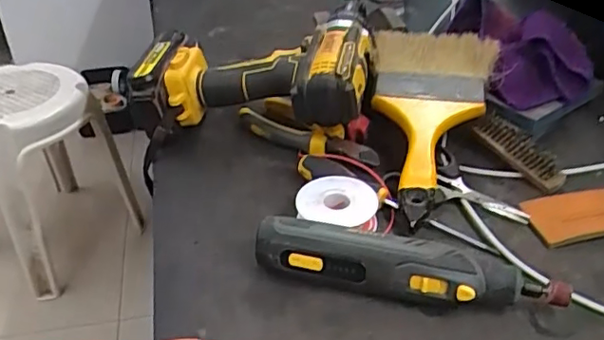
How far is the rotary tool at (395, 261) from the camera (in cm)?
38.7
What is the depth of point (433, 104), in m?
0.507
